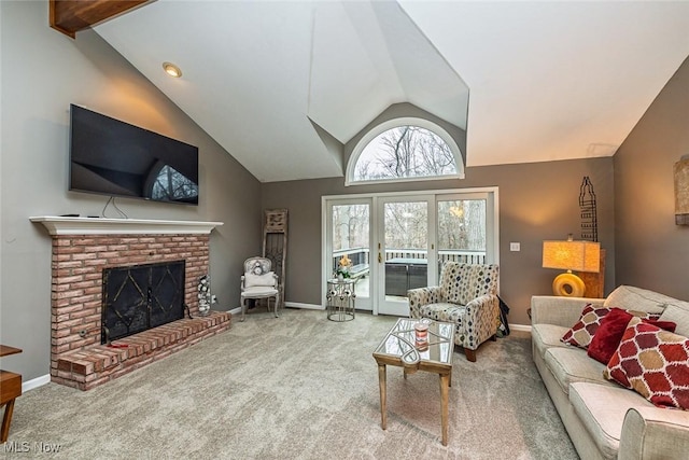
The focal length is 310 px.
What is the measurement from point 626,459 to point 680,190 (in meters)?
2.28

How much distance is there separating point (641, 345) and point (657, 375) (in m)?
0.18

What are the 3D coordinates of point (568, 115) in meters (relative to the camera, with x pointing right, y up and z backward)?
(2.33, 1.19, -3.19)

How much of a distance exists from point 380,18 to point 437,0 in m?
0.71

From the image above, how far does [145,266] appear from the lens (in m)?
3.52

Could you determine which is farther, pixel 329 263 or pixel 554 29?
pixel 329 263

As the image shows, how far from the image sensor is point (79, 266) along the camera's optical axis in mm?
2869

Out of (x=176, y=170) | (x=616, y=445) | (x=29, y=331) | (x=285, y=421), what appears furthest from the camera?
(x=176, y=170)

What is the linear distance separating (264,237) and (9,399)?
3.77 meters

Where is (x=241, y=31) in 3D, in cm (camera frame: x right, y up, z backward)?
(-101, 194, -301)

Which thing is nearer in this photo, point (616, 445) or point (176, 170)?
point (616, 445)

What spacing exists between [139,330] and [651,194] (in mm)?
5362

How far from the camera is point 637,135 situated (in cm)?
312

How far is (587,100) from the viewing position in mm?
2969

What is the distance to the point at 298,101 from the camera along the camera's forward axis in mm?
3803

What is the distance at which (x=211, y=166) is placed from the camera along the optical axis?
458 centimetres

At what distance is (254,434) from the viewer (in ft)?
6.51

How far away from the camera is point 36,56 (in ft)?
8.77

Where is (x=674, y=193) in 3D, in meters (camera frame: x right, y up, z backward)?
(2.69, 0.30, -2.51)

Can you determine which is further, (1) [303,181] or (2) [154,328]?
(1) [303,181]

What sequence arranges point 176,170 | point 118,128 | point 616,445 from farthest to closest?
point 176,170, point 118,128, point 616,445

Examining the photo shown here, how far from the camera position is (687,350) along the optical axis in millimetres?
1506

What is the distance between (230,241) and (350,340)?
100 inches
